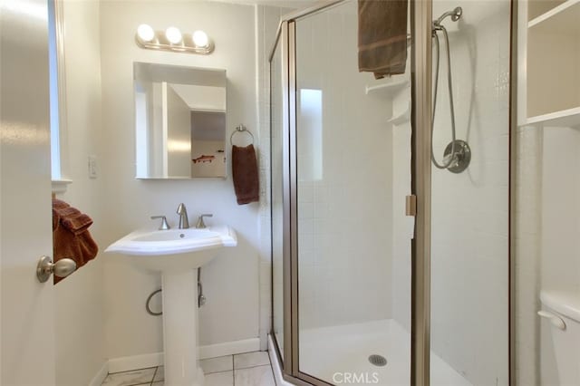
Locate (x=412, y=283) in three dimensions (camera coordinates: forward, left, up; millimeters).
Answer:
(1014, -460, -338)

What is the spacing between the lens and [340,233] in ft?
6.08

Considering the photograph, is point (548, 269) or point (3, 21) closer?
point (3, 21)

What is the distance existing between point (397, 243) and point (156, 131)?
1639 mm

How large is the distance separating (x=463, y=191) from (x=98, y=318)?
2.09 meters

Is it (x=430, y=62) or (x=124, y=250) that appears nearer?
(x=430, y=62)

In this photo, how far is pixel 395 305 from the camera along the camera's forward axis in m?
1.79

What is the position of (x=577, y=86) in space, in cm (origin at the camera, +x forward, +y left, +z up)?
(96, -102, 38)

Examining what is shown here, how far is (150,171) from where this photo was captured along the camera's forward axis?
1614 mm

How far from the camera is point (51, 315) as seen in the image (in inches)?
26.5

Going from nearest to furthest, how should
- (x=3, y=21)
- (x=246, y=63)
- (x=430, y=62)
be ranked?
(x=3, y=21) → (x=430, y=62) → (x=246, y=63)

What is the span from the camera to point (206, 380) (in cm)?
154

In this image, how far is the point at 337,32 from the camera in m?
1.57

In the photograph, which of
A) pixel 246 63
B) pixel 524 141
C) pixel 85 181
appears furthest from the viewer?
pixel 246 63

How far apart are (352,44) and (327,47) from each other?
0.69 ft

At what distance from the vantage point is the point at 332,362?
1.57 metres

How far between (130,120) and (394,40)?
1469 mm

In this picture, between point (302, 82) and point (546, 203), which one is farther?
point (302, 82)

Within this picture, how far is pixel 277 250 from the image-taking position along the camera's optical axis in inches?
65.4

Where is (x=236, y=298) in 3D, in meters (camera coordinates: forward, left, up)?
(1.78, 0.35, -0.69)

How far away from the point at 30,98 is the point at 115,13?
4.55 feet

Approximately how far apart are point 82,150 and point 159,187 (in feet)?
1.35

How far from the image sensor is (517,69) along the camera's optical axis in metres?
1.06
